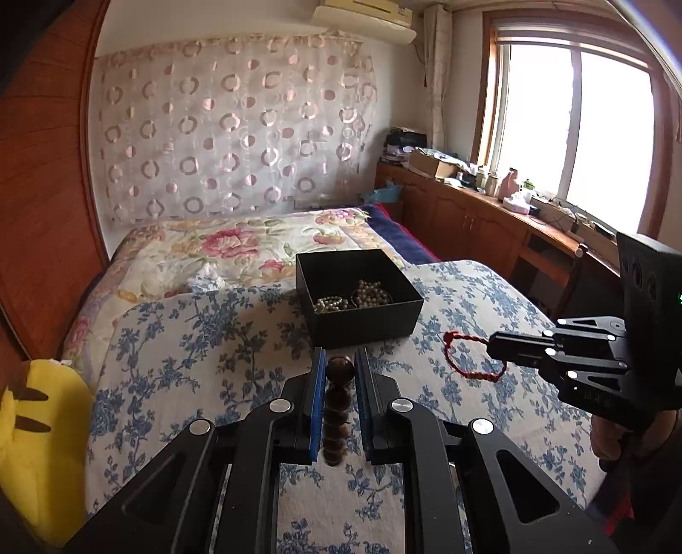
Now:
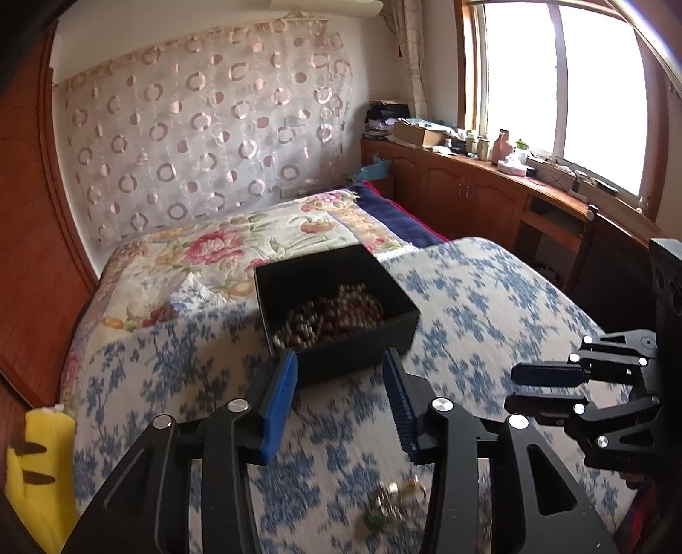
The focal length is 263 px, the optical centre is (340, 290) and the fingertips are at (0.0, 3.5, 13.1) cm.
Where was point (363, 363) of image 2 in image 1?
[375, 337]
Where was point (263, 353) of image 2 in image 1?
[296, 322]
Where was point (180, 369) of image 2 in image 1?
[220, 327]
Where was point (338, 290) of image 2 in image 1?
[359, 283]
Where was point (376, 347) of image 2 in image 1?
[388, 323]
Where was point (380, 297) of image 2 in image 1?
[391, 291]
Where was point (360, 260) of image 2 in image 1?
[379, 260]
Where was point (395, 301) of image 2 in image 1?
[404, 294]
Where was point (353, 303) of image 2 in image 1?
[369, 294]
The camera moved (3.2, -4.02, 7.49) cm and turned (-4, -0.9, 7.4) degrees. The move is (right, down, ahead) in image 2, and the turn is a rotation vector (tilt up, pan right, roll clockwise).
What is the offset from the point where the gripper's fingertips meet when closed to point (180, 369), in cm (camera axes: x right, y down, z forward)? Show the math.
Same point in image 1: (220, 327)
Lens distortion: too large to triangulate
Estimated depth ≈ 23.2 cm
Right of the camera ≈ -17.1 cm
Down from the camera ≈ 8.4 cm
From the fingertips = (right, down, depth) - fingertips = (-17.1, 8.4, 23.2) - (0.0, 3.5, 13.1) = (-17.1, 4.9, 10.1) cm
Between the fingers? no
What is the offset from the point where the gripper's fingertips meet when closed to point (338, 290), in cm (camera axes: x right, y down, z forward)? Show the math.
Same point in image 1: (359, 283)
Lens distortion: small
Corrected for the turn = (359, 283) rotated by (4, 0.9, -7.4) degrees = (361, 262)
Parallax in y = 262 - 290 = -28 px
Pixels from centre = 262 - 290 = -28 px
Depth = (focal length · move down - pixels from centre · move ahead) / parallax = (263 · (-4.02) - (-28) · 7.49) / (-28) = (-1057.26 - (-209.72)) / (-28) = -847.54 / (-28) = 30.3 cm
Right of the camera = (x - centre x) · depth / focal length = (338 - 340) · 30.3 / 263 = -0.2 cm
Down from the camera = (y - centre y) · depth / focal length = (290 - 290) · 30.3 / 263 = 0.0 cm
From the fingertips = (right, down, depth) - fingertips = (-0.2, 0.0, 30.3) - (0.0, 3.5, 13.1) = (-0.2, -3.5, 17.2) cm
Between the fingers? no
